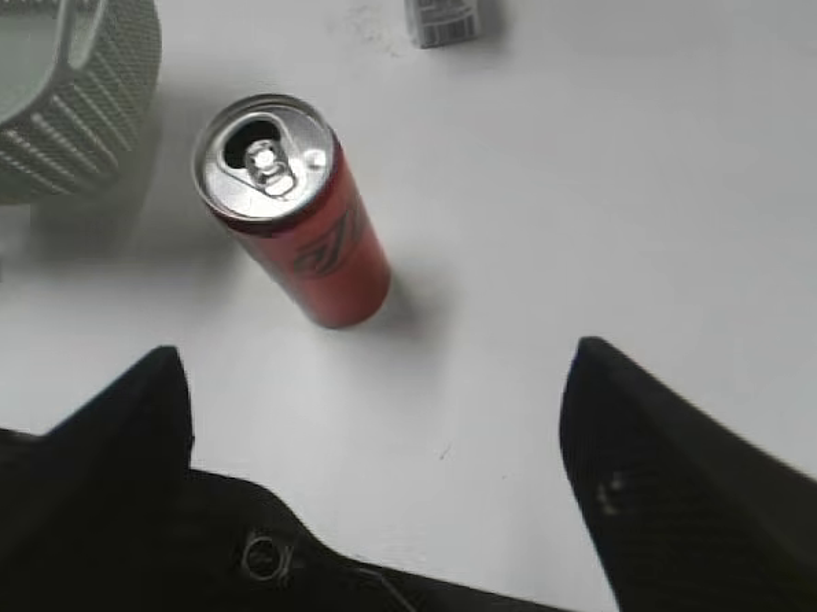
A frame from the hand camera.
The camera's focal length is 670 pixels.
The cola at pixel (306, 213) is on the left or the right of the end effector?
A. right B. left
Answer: B.
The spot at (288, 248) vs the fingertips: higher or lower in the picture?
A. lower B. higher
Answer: B.
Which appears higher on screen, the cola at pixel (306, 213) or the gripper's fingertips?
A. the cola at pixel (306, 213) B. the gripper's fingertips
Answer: A.
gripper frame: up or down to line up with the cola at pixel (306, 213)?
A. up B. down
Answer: B.
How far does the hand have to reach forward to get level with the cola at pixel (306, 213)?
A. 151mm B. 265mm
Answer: A.
